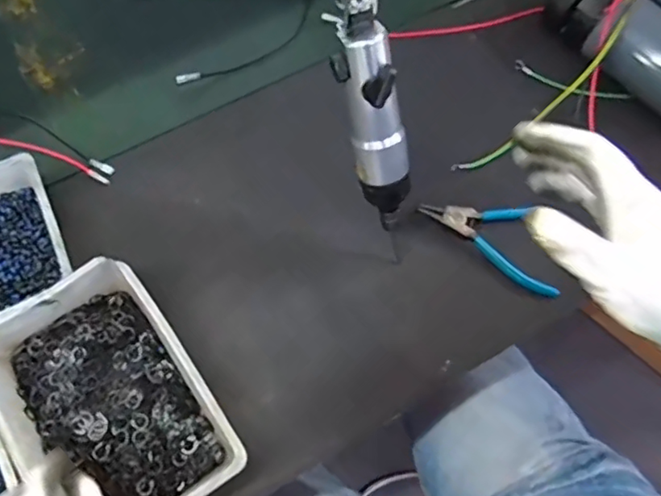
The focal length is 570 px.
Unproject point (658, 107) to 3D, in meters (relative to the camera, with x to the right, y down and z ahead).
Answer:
(0.330, -0.142, 0.602)

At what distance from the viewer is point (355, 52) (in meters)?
0.38

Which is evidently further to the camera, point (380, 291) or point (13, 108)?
point (13, 108)

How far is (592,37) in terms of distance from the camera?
0.61 metres

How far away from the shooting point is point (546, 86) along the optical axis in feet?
2.07

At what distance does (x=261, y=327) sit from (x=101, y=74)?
34.9 centimetres

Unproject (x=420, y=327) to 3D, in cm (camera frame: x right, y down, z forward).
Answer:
(7.9, 7.0, 51.5)

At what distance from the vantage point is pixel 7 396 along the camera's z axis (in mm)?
435

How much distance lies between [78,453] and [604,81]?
2.032 ft

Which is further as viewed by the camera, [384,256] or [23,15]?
[23,15]

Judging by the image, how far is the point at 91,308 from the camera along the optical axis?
1.595 ft

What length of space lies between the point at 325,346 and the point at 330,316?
0.088 ft

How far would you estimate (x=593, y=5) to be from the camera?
1.973ft

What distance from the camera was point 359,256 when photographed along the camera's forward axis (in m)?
0.53

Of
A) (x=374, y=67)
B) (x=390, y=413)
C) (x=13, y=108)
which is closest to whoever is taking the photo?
(x=374, y=67)

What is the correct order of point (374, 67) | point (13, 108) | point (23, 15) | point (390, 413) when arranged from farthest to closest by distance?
1. point (23, 15)
2. point (13, 108)
3. point (390, 413)
4. point (374, 67)

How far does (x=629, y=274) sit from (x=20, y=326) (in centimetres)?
45.3

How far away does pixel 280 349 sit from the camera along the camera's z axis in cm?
49.7

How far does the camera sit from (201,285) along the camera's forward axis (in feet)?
1.65

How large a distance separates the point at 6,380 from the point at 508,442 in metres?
0.49

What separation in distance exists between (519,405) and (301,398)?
269mm

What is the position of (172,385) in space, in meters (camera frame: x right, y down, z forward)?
(-0.132, 0.114, 0.463)

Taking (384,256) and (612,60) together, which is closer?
(384,256)
